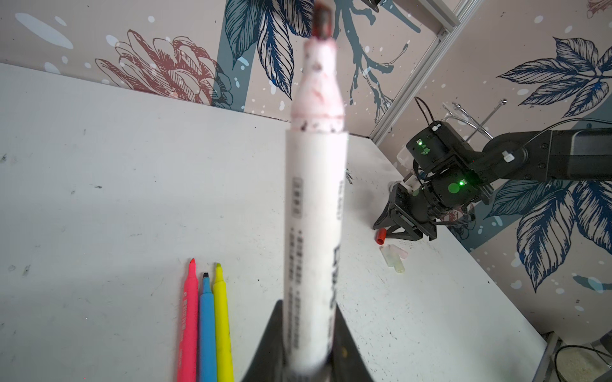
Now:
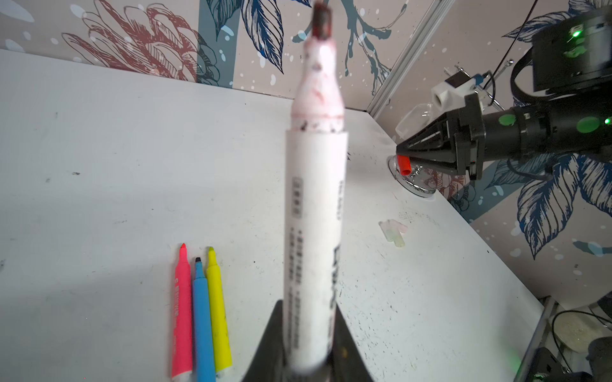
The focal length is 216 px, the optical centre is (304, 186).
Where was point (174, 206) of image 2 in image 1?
[185, 222]
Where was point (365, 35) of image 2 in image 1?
[369, 69]
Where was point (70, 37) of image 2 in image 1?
[102, 62]
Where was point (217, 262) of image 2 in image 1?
[223, 278]
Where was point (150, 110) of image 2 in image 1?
[168, 130]
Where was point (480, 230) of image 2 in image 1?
[481, 260]
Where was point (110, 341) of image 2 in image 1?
[119, 350]
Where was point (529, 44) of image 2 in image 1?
[521, 85]
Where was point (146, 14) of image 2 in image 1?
[172, 45]
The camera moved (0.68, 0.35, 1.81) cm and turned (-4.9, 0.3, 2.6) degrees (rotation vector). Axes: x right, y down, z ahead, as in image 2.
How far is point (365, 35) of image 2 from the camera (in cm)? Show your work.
Same point in image 1: (369, 69)
Lens distortion: small, but non-square pixels can throw off triangulation
Depth ≈ 65.5 cm
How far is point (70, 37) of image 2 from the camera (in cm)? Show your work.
Same point in image 1: (102, 62)
Lens distortion: small, but non-square pixels can throw off triangulation
Depth ≈ 38.8 cm
